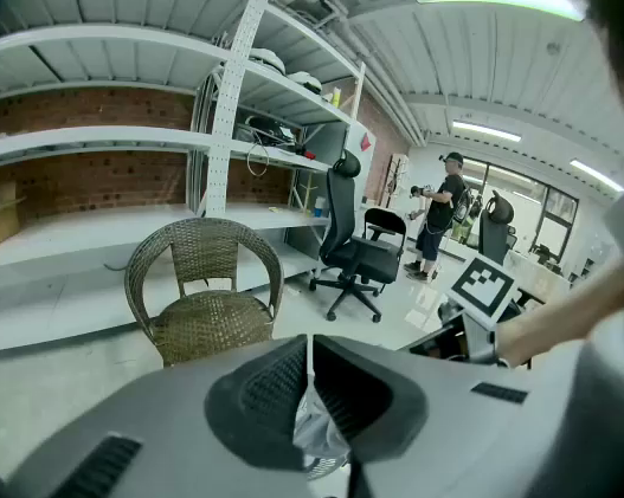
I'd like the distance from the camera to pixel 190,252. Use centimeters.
Approx. 64 cm.
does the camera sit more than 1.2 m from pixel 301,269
Yes.
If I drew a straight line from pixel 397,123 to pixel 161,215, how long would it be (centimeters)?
Approx. 416 cm.
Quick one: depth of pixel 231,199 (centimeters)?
Approx. 148 cm.
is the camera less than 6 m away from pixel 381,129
Yes.
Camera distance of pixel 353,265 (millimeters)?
Approx. 1091 mm.
